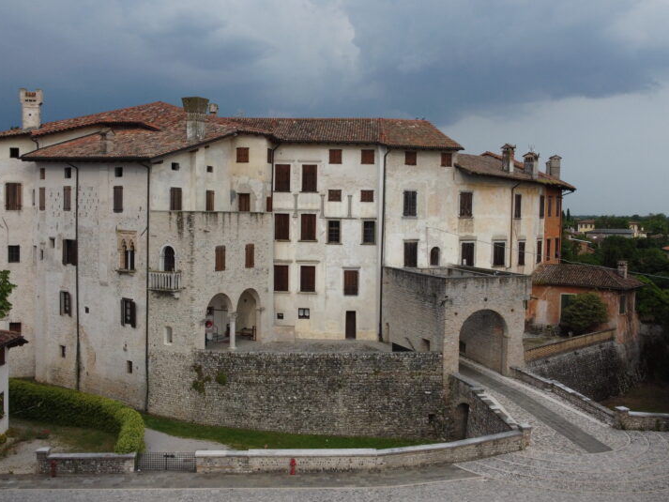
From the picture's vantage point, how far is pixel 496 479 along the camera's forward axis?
19.3 metres

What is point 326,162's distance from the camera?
118ft

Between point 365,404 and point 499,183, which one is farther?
point 499,183

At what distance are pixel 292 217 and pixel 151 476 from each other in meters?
19.1

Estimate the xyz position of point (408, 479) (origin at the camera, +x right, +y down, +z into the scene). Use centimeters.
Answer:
(220, 677, 1935)

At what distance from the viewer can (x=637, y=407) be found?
115ft

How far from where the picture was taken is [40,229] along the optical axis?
34291mm

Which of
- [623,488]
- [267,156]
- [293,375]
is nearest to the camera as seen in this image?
[623,488]

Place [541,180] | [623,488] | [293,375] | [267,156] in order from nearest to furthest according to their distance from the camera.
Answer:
1. [623,488]
2. [293,375]
3. [267,156]
4. [541,180]

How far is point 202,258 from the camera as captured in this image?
97.6 feet

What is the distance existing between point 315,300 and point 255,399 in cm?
910

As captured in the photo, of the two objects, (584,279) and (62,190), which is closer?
(62,190)

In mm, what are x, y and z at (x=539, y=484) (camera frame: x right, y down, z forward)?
(5927, 6772, 18956)

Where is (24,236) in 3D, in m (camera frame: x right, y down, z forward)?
(-16.99, -0.77, 35.37)

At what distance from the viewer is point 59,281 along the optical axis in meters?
33.5

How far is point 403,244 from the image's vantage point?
121 feet

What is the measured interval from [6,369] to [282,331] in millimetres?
14381

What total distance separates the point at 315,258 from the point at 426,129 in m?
9.95

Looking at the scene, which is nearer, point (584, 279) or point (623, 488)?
point (623, 488)

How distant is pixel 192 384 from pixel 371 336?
1132cm

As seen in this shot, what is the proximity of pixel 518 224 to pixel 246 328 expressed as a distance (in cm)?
1813

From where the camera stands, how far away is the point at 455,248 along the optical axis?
3774cm

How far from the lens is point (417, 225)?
121ft
